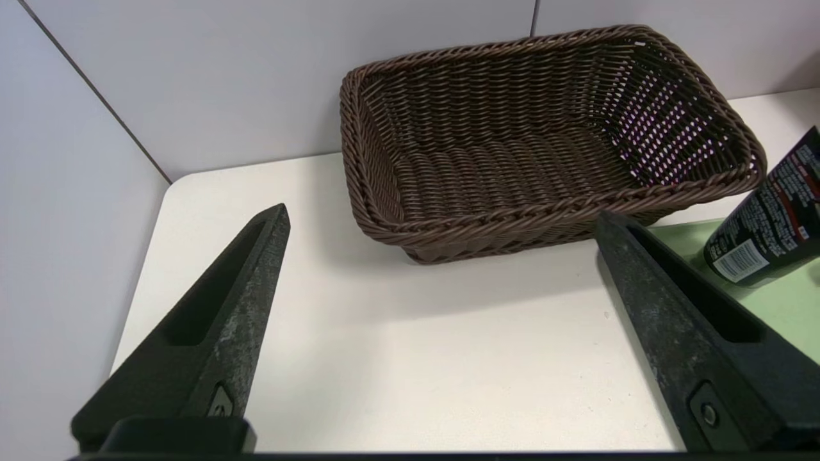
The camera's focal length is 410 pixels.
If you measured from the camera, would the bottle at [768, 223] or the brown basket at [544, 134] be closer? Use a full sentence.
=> The bottle at [768, 223] and the brown basket at [544, 134] differ in depth, and the closer of them is the bottle.
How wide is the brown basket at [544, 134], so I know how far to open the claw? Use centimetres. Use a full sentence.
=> The span of the brown basket at [544, 134] from edge to edge is 19.0 cm.
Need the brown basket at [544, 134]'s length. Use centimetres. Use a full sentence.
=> The span of the brown basket at [544, 134] along its longest direction is 29.8 cm.
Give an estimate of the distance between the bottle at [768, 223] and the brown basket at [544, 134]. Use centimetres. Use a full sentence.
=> In the real scene, the bottle at [768, 223] and the brown basket at [544, 134] are separated by 21.6 cm, point to point.
